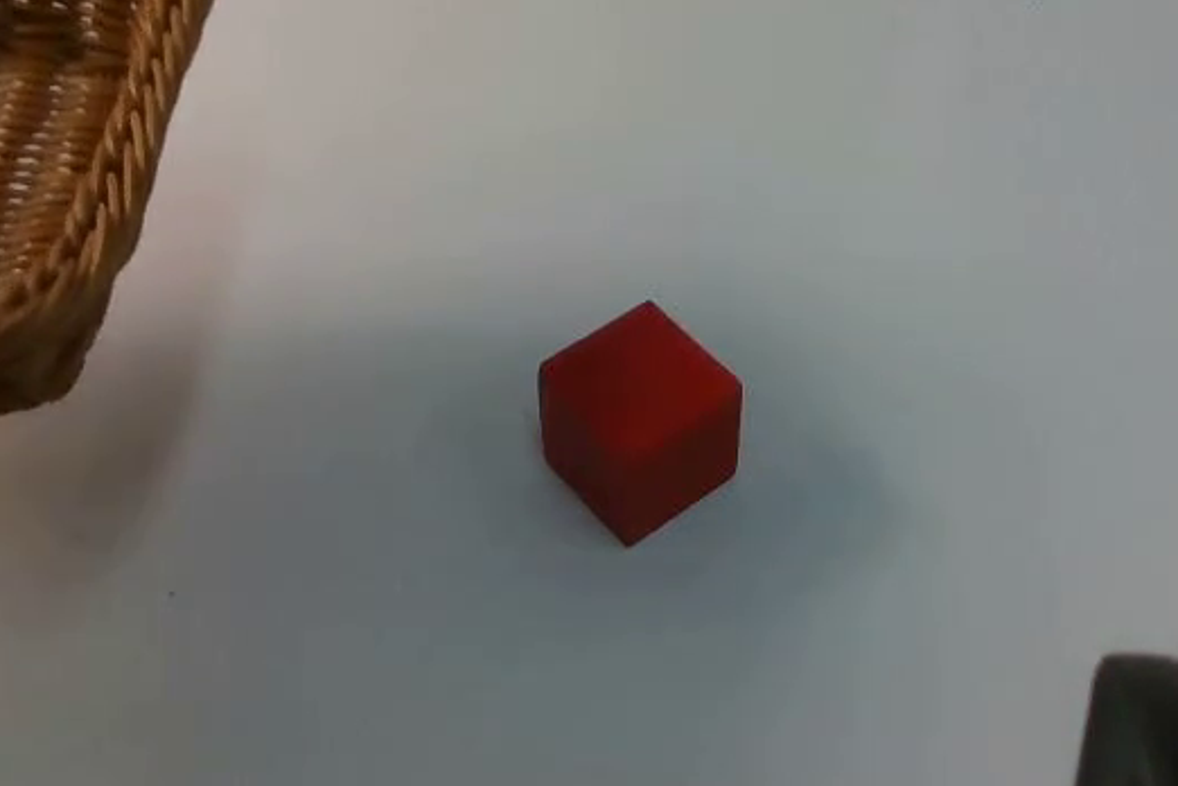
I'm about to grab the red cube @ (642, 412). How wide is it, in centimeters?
roughly 6.9 centimetres

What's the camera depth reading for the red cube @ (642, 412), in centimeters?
roughly 44.3 centimetres

